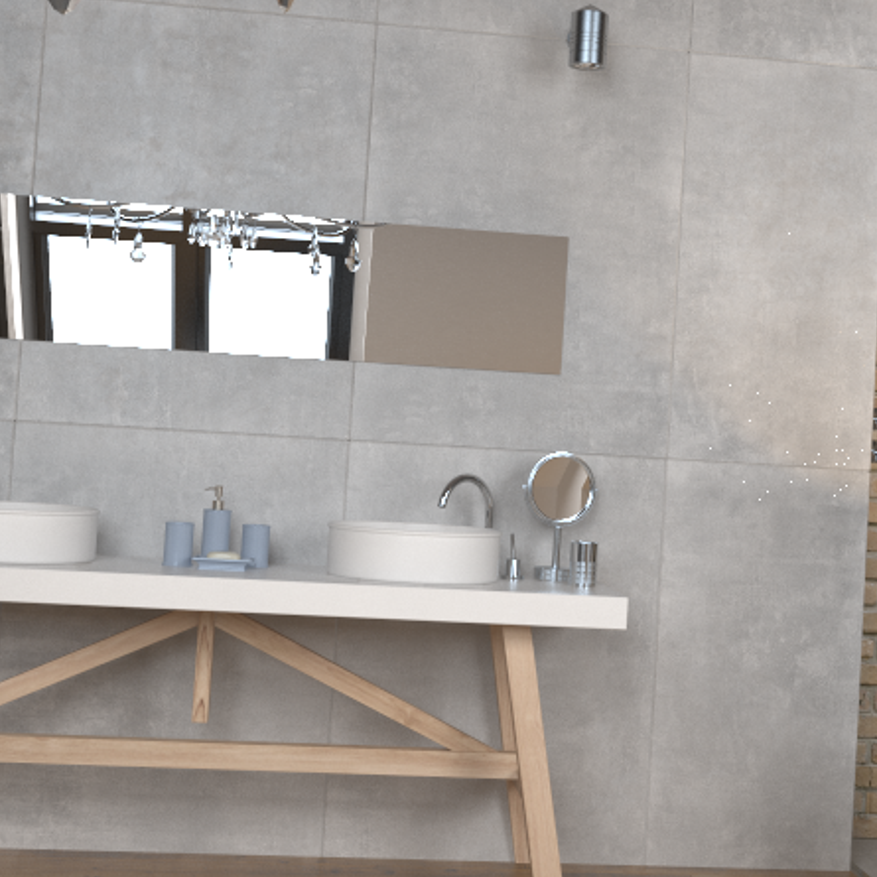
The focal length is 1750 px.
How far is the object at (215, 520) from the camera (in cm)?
446.2
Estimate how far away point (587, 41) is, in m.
4.655
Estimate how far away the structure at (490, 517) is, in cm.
458.9
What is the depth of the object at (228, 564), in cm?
432.5
